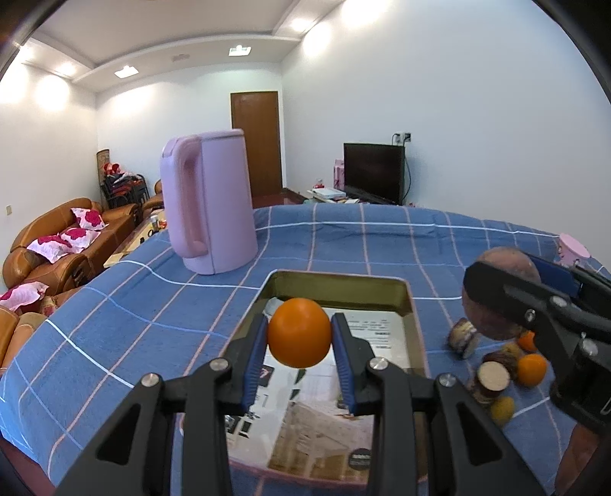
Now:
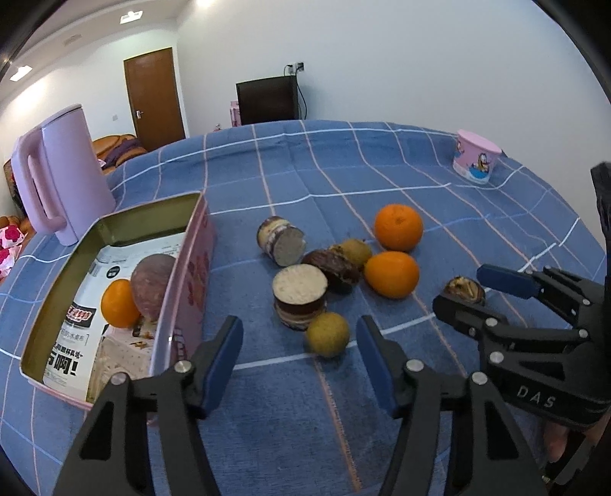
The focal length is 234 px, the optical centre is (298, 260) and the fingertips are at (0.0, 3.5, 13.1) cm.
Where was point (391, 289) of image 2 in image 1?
[530, 379]
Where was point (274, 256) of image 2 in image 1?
[465, 351]
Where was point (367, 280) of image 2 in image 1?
[517, 373]
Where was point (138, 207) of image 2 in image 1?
[332, 275]
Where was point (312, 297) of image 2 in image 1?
[503, 386]
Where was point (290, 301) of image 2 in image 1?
[492, 388]
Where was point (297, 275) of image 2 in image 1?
[492, 369]
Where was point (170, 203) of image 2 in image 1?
[370, 281]
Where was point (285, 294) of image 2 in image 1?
[488, 383]
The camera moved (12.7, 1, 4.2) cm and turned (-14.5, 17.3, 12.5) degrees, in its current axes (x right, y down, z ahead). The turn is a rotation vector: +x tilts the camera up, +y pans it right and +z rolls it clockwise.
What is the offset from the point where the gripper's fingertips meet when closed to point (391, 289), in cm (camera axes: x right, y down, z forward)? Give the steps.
Match in image 1: (530, 379)
Lens distortion: too large to triangulate
Estimated depth ≈ 15.1 cm
Right of the camera ≈ 6.4 cm
Down from the camera ≈ 1.9 cm
From the fingertips = (right, down, depth) - fingertips = (6.4, 1.9, 15.1) - (0.0, 3.5, 13.1) = (6.4, -1.6, 2.0) cm
Would closing now pinch that exact spot? no
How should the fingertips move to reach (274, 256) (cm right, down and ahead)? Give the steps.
Match in image 1: (465, 351)
Lens distortion: too large to triangulate
Estimated depth ≈ 18.0 cm
Right of the camera = (x - centre x) · depth / focal length = (274 - 298) · 18.0 / 234 = -1.8 cm
Down from the camera = (y - centre y) · depth / focal length = (256 - 260) · 18.0 / 234 = -0.3 cm
From the fingertips = (right, down, depth) - fingertips = (-1.8, -0.3, 18.0) - (0.0, 3.5, 13.1) = (-1.8, -3.8, 4.9) cm
Would closing now pinch that exact spot? no
